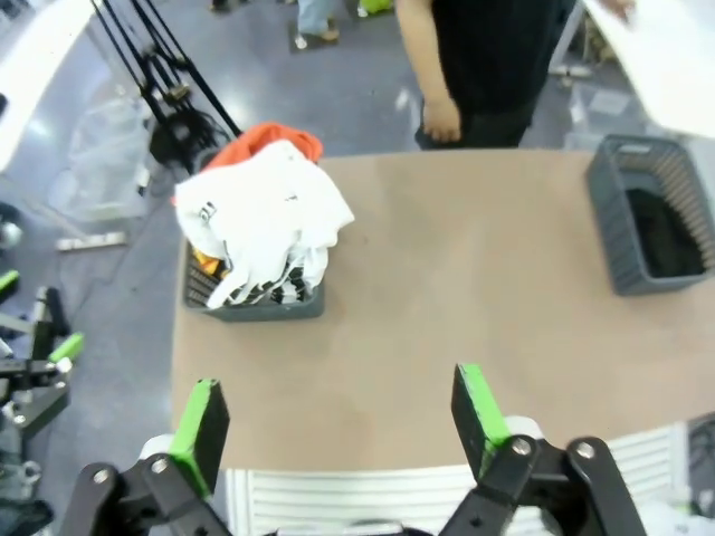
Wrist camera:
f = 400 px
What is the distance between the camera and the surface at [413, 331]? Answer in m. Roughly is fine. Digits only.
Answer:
0.68
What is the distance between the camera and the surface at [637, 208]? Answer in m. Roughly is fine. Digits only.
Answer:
0.65
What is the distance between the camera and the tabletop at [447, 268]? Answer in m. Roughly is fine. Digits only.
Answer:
0.71
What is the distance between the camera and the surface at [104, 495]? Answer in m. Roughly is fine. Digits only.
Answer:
0.08
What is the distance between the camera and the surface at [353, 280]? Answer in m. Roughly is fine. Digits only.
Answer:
0.72
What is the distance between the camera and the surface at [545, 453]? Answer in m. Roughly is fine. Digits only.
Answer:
0.09
